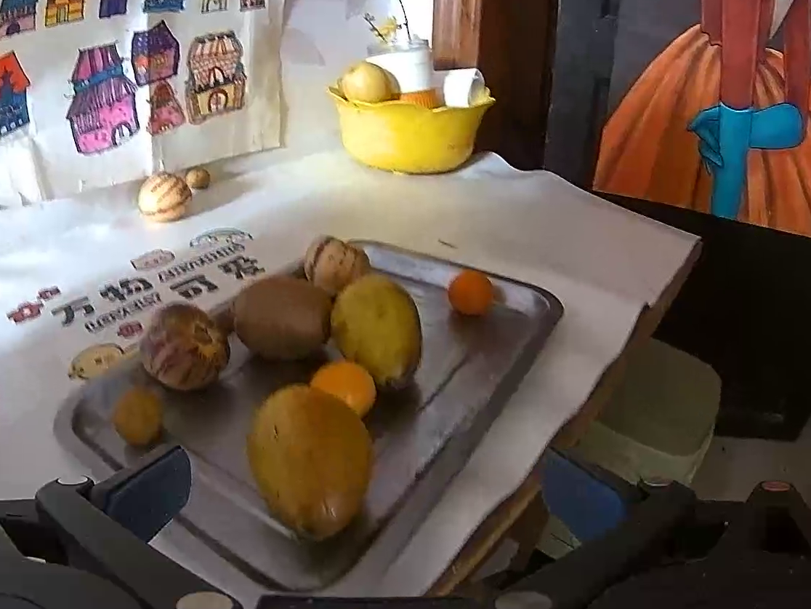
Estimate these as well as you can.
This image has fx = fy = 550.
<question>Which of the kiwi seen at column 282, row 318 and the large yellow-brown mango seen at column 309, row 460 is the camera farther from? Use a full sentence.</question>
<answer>Of the kiwi seen at column 282, row 318 and the large yellow-brown mango seen at column 309, row 460, the one farther from the camera is the kiwi.</answer>
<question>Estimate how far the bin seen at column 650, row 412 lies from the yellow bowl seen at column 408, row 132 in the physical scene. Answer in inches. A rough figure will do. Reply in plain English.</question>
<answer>Straight-line distance, the yellow bowl seen at column 408, row 132 to the bin seen at column 650, row 412: 19 inches.</answer>
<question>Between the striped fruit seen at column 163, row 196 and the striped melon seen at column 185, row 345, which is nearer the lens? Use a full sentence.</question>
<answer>Between the striped fruit seen at column 163, row 196 and the striped melon seen at column 185, row 345, the nearer to the camera turns out to be the striped melon.</answer>
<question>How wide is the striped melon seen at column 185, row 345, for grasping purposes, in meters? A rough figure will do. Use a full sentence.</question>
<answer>The true width of the striped melon seen at column 185, row 345 is 0.05 meters.</answer>
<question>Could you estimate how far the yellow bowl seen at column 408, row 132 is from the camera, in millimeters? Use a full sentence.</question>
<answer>Relative to the camera, the yellow bowl seen at column 408, row 132 sits at a depth of 583 millimeters.</answer>
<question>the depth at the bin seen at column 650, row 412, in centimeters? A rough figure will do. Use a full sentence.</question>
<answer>The z-distance from the camera to the bin seen at column 650, row 412 is 66 centimeters.</answer>
